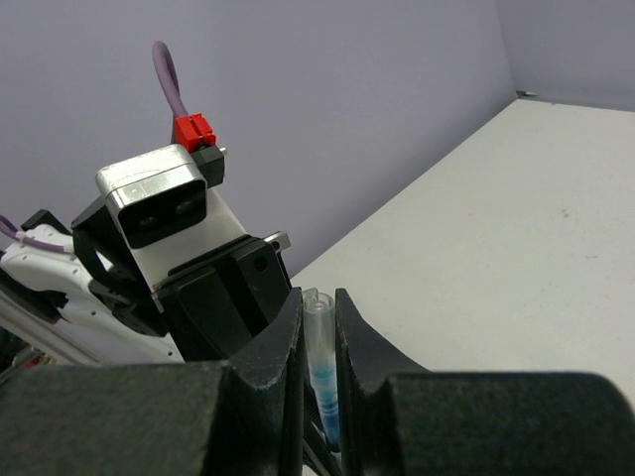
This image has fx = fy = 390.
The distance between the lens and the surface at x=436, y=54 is 75.9 centimeters.
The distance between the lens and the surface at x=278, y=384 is 6.6 centimeters.
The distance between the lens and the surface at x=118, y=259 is 24.3 centimeters.
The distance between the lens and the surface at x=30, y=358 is 120.0 centimeters.
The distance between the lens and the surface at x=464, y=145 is 80.8 centimeters.
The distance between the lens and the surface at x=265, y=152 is 69.5 centimeters.
